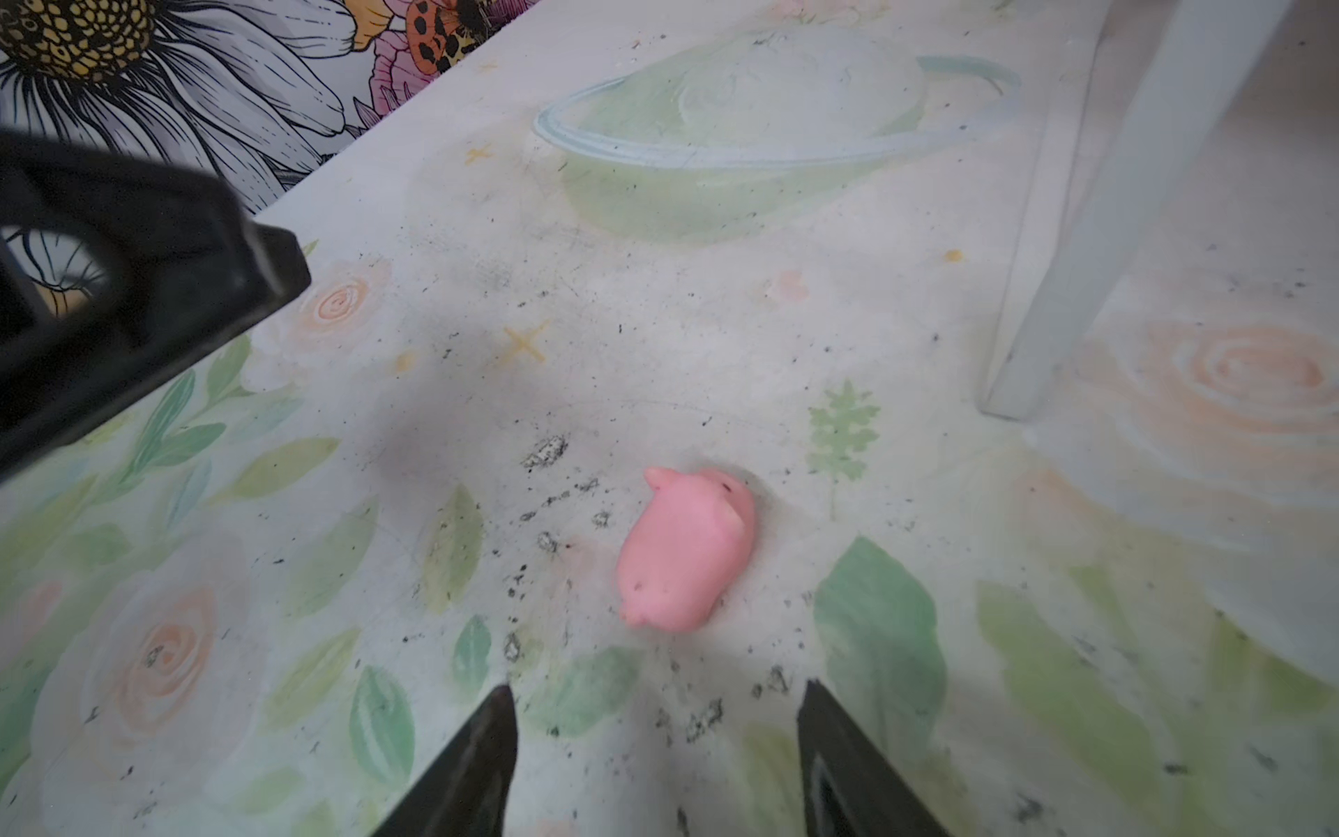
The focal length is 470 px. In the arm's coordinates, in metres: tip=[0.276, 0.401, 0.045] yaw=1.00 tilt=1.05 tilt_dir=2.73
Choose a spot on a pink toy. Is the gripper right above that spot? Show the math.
Pink toy: at (690, 538)
Going straight down, the gripper lands at: (688, 721)
Offset right in the picture ~ 0.007 m
Offset up in the picture ~ 0.038 m
Picture right, in the arm's axes = (cos(yaw), sin(yaw)) = (cos(1.00), sin(1.00)) = (0.540, 0.841)
Picture up, in the arm's axes = (-sin(yaw), cos(yaw)) = (-0.841, 0.540)
Move = offset right * picture right + offset up * picture up = 0.007 * (0.540, 0.841) + 0.038 * (-0.841, 0.540) = (-0.028, 0.026) m
New position = tip + move = (0.276, 0.401) + (-0.028, 0.026) = (0.248, 0.427) m
Length of the move = sqrt((-0.028)**2 + 0.026**2) = 0.038 m
Lined up (within 0.02 m)? 0.038 >= 0.02, so no
